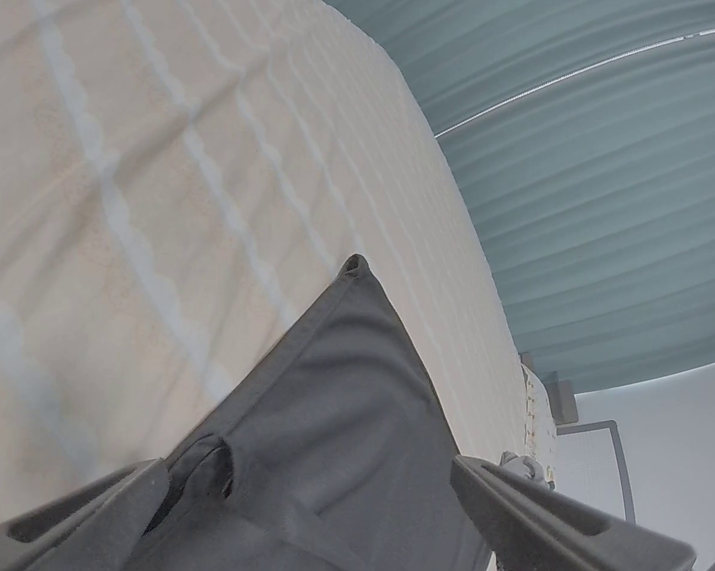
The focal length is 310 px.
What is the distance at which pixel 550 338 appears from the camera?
171.4 centimetres

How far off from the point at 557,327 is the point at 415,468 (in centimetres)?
176.0

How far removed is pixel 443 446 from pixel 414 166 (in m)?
0.575

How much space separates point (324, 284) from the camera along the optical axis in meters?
0.269

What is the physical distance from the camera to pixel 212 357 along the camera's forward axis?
15.8 cm

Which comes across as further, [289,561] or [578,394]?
[578,394]

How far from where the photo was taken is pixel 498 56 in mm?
1257

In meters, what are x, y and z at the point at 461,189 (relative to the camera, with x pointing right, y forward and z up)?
(0.552, 1.595, 0.506)

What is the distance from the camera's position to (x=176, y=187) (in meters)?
0.168

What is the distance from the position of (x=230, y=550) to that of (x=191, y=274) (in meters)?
0.153

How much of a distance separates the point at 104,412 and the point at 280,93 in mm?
339

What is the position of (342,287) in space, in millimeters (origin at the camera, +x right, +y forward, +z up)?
(-13, 278, -2)

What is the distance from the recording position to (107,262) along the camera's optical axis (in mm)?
121

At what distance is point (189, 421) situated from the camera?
133 millimetres

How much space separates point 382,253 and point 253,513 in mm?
314

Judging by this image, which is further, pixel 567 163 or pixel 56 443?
pixel 567 163

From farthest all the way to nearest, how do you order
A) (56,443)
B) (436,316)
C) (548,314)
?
(548,314)
(436,316)
(56,443)

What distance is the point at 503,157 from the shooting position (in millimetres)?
1450

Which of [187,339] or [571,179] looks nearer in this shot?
[187,339]

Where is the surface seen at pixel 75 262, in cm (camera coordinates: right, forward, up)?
(-12.8, 10.7, 1.4)

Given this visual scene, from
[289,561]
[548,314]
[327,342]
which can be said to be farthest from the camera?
[548,314]

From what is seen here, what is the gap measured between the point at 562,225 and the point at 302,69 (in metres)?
1.556

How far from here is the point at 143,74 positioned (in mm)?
161
